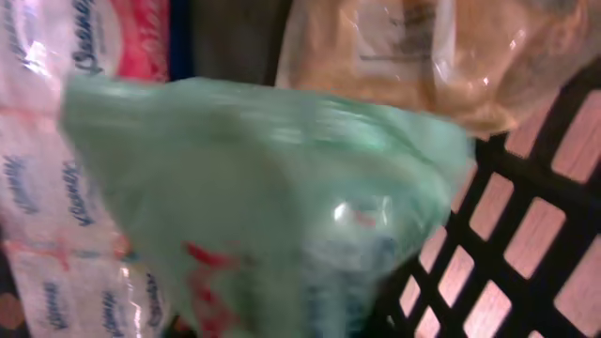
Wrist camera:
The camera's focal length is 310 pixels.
### So how far away from us is the spot at (543, 224) in this picture? [centimetres]
9.8 cm.

### What's the camera's distance to the spot at (579, 79)? [centimetres]
9.5 cm.

### i need the depth for the spot at (478, 193)
[centimetres]
13.0 cm.

### How far from the camera would you say the spot at (141, 69) is? [centimetres]
11.7 cm.

### Give an estimate of the distance between the spot at (516, 177) and the spot at (579, 79). [centimetres]
3.7 cm.

### I'd like the distance from the camera to the spot at (516, 177). [centimetres]
11.2 cm.

